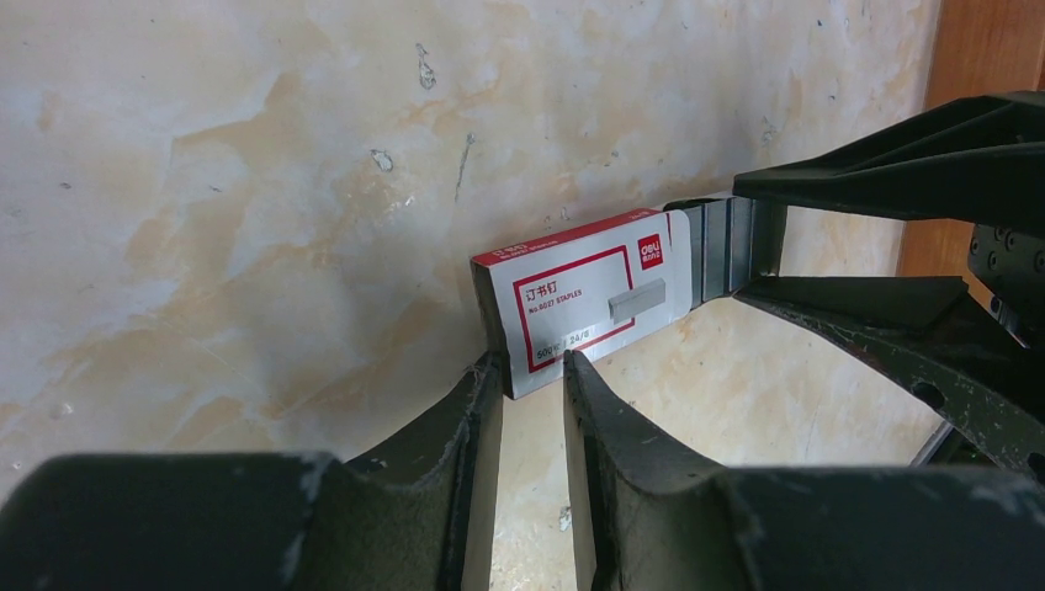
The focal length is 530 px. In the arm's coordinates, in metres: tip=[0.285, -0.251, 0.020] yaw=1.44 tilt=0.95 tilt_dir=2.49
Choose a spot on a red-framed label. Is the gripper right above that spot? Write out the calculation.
Red-framed label: at (579, 301)
Spot straight below the gripper: (531, 364)
Gap right in the image ~ 0.016 m
Gap up in the image ~ 0.017 m
Image right, in the arm's axes = (cos(yaw), sin(yaw)) = (cos(1.44), sin(1.44)) = (0.130, 0.991)
Image up, in the arm's axes = (-sin(yaw), cos(yaw)) = (-0.991, 0.130)
Move = gap right * image right + gap up * image up = 0.016 * (0.130, 0.991) + 0.017 * (-0.991, 0.130) = (-0.015, 0.018) m
New position = tip + move = (0.285, -0.251) + (-0.015, 0.018) = (0.270, -0.233) m
Distance to move = sqrt((-0.015)**2 + 0.018**2) = 0.023 m
Lined up (within 0.02 m)? 0.023 >= 0.02, so no
